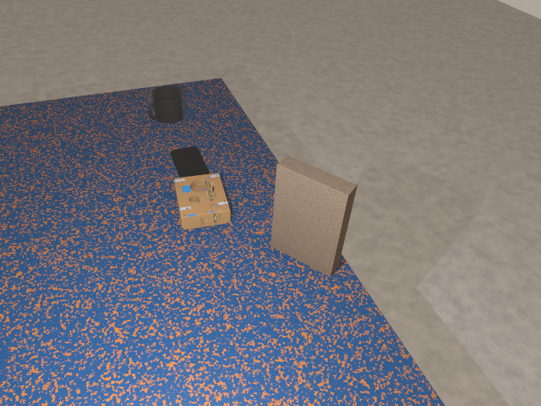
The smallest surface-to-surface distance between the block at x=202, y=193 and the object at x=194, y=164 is 0.9 centimeters.
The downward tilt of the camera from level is 41 degrees.
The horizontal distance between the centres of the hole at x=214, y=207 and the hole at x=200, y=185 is 8.6 centimeters.
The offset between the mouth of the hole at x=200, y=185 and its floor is 1.9 centimeters.
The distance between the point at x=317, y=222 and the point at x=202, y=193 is 32.2 centimeters.
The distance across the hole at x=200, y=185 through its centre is 5.0 centimeters.
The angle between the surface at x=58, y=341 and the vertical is 90 degrees.
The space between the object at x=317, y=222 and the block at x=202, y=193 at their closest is 11.7 centimeters.
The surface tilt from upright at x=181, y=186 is 90 degrees.
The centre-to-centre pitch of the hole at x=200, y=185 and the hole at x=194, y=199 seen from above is 5.1 centimeters.
